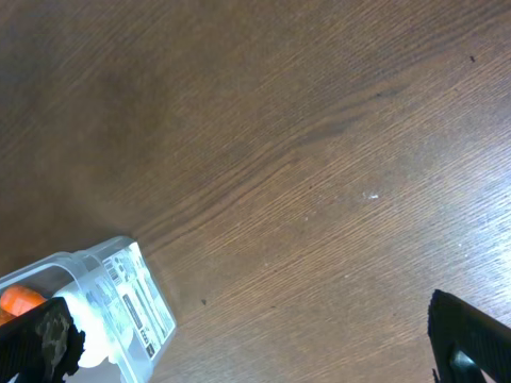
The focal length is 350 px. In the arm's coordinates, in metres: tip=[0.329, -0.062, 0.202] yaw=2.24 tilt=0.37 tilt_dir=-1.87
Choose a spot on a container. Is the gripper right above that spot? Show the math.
Container: pixel (103, 271)
Where the gripper would land: (290, 199)
Gap right in the picture ~ -0.140 m
Gap up in the picture ~ -0.053 m
Picture right, in the arm's axes = (cos(yaw), sin(yaw)) = (cos(2.24), sin(2.24)) = (-0.620, 0.784)
Picture up, in the arm's axes = (-sin(yaw), cos(yaw)) = (-0.784, -0.620)
Move = gap right * picture right + gap up * picture up = -0.140 * (-0.620, 0.784) + (-0.053) * (-0.784, -0.620) = (0.128, -0.077) m
New position = tip + move = (0.329, -0.062) + (0.128, -0.077) = (0.457, -0.139) m
Length of the move = sqrt(0.128**2 + (-0.077)**2) = 0.149 m
Lined up (within 0.02 m)? 0.149 >= 0.02, so no
